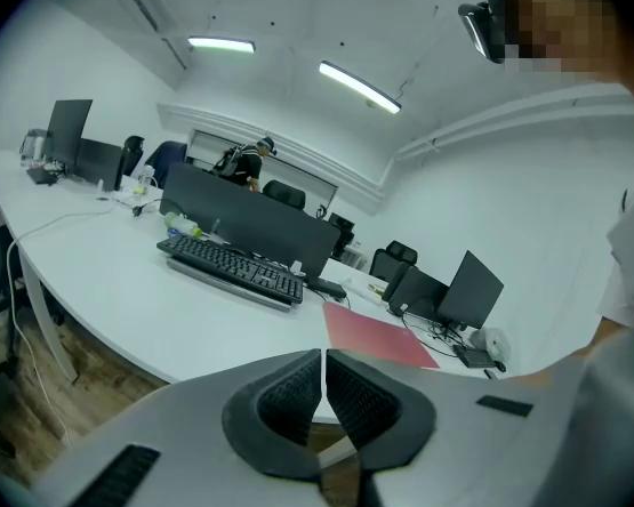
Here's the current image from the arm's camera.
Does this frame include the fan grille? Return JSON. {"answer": false}
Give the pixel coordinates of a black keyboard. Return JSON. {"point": [231, 273]}
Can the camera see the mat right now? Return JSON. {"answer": true}
